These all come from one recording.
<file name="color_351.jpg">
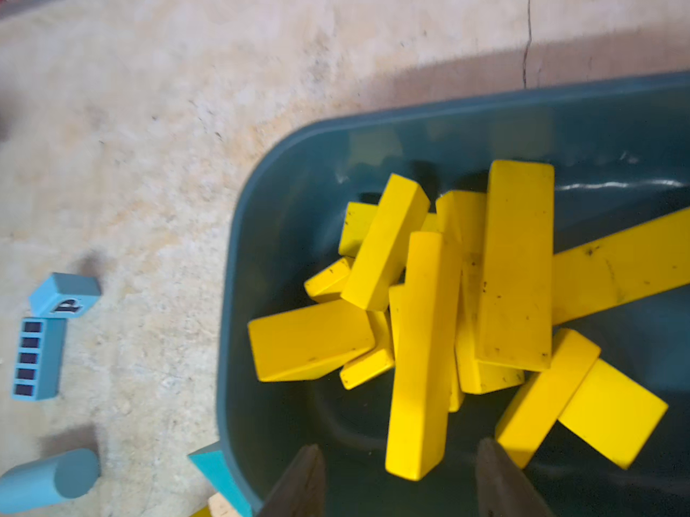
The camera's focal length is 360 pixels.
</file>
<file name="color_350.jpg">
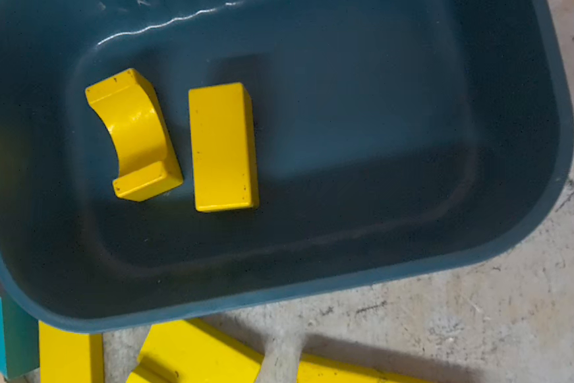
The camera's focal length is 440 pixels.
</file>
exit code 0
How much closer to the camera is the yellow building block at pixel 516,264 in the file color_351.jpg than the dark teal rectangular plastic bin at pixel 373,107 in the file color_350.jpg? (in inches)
3.0
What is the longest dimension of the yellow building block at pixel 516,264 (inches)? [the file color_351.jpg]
3.5
